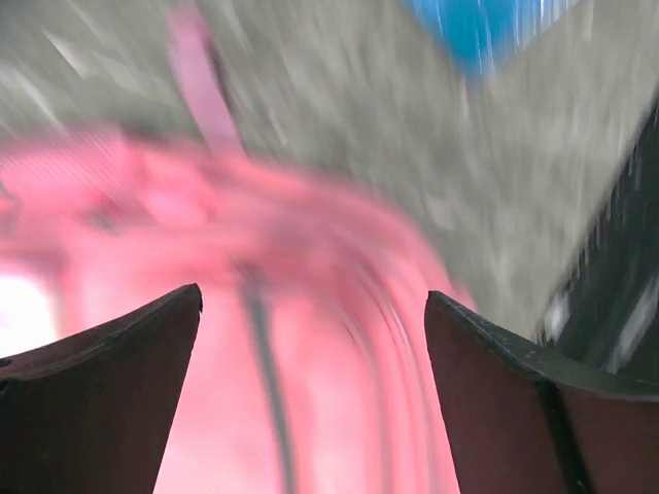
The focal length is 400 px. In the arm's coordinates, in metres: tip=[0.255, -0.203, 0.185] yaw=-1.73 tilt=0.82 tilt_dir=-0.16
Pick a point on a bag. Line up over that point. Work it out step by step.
Bag: at (310, 396)
Going straight down, the gripper lands at: (321, 259)
Offset right in the picture ≈ -0.008 m
Offset up in the picture ≈ -0.111 m
Picture right, in the arm's axes = (cos(yaw), sin(yaw)) = (cos(-1.73), sin(-1.73)) = (-0.159, -0.987)
Picture up, in the arm's axes = (-sin(yaw), cos(yaw)) = (0.987, -0.159)
Move = offset right * picture right + offset up * picture up = -0.008 * (-0.159, -0.987) + (-0.111) * (0.987, -0.159) = (-0.108, 0.026) m
New position = tip + move = (0.255, -0.203) + (-0.108, 0.026) = (0.147, -0.177) m
Length of the move = sqrt((-0.108)^2 + 0.026^2) = 0.111 m
Lined up to begin with (within 0.02 m)? 0.111 >= 0.02, so no
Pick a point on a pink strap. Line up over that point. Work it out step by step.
Pink strap: at (191, 48)
Going straight down, the gripper lands at: (321, 259)
Offset right in the picture ≈ -0.102 m
Offset up in the picture ≈ 0.160 m
Picture right, in the arm's axes = (cos(yaw), sin(yaw)) = (cos(-1.73), sin(-1.73)) = (-0.159, -0.987)
Picture up, in the arm's axes = (-sin(yaw), cos(yaw)) = (0.987, -0.159)
Move = offset right * picture right + offset up * picture up = -0.102 * (-0.159, -0.987) + 0.160 * (0.987, -0.159) = (0.174, 0.075) m
New position = tip + move = (0.255, -0.203) + (0.174, 0.075) = (0.429, -0.128) m
Length of the move = sqrt(0.174^2 + 0.075^2) = 0.189 m
Lined up to begin with (within 0.02 m)? 0.189 >= 0.02, so no
